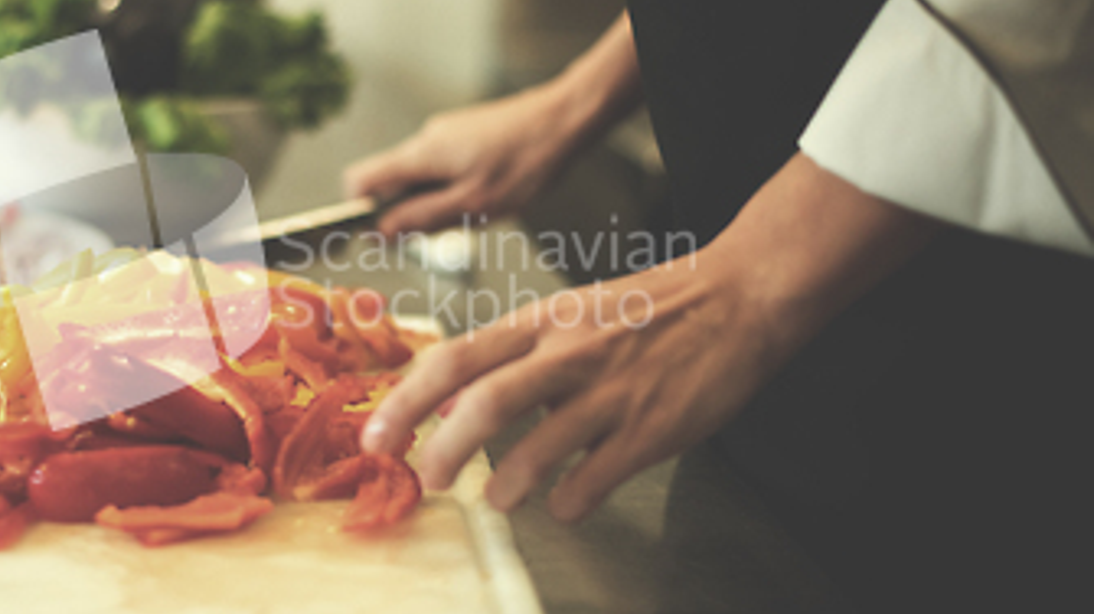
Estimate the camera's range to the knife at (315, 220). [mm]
Approx. 1073 millimetres
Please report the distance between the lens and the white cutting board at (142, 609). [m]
Approx. 0.739 metres
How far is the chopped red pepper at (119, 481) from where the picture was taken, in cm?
Approx. 79.3 centimetres
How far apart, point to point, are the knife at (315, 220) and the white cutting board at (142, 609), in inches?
Approx. 14.4 inches
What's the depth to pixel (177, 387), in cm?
Approx. 81.3 centimetres
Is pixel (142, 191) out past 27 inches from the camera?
Yep
